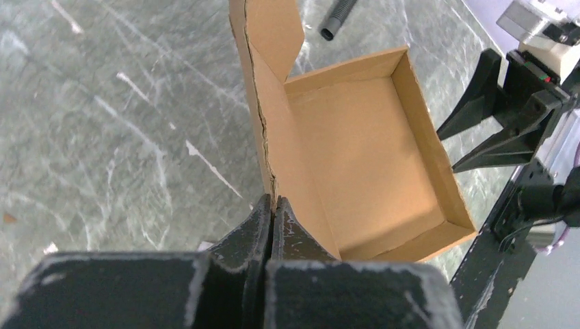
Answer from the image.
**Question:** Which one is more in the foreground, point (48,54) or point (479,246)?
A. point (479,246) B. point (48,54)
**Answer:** B. point (48,54)

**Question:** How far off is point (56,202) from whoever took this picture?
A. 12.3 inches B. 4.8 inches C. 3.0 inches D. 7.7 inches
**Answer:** A. 12.3 inches

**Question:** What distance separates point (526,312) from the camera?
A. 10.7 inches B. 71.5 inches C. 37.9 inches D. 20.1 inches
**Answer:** D. 20.1 inches

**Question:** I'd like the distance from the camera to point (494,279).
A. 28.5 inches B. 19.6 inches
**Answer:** B. 19.6 inches

